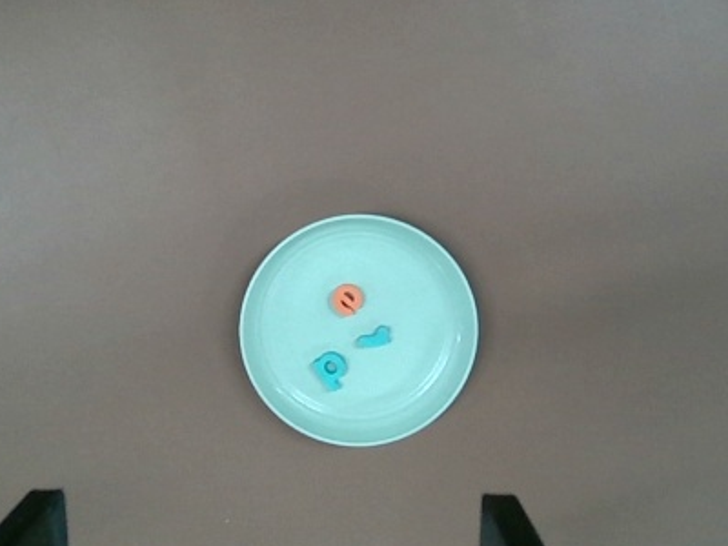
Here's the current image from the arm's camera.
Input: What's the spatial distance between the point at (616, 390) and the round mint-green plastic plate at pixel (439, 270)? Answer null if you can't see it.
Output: about 19.3 cm
